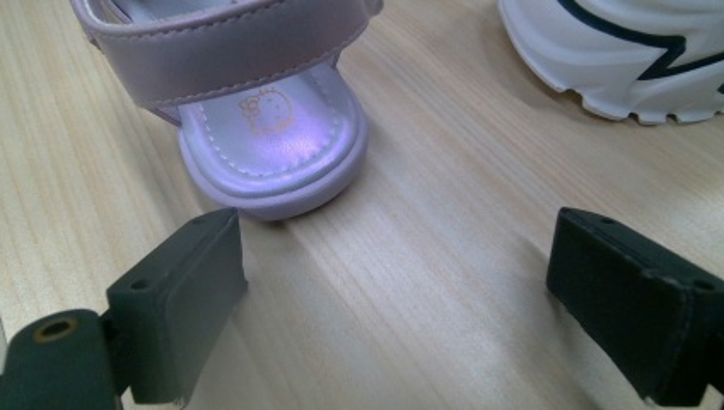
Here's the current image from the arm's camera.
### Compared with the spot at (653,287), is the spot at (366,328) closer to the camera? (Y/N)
N

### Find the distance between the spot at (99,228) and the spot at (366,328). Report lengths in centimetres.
around 8.3 centimeters

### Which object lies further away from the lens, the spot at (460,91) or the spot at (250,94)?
the spot at (460,91)

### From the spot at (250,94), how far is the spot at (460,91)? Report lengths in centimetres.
around 7.3 centimeters

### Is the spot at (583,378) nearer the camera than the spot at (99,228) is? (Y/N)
Y

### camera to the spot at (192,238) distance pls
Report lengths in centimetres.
around 7.2 centimeters

